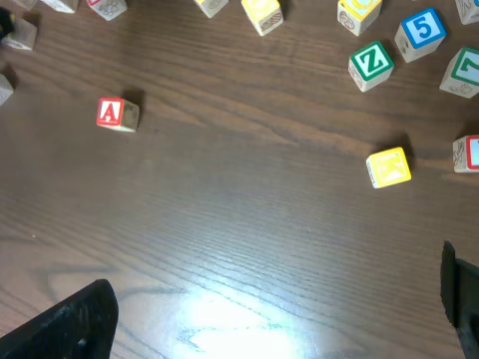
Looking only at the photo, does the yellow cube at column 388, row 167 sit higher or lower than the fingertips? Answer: Higher
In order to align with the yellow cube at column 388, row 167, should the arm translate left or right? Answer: Right
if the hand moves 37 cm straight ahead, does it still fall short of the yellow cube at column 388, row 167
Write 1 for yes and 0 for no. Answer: 0
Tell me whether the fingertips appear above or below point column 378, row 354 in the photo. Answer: Above
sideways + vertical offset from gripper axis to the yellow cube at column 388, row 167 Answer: Right by 10.6 cm, down by 3.9 cm
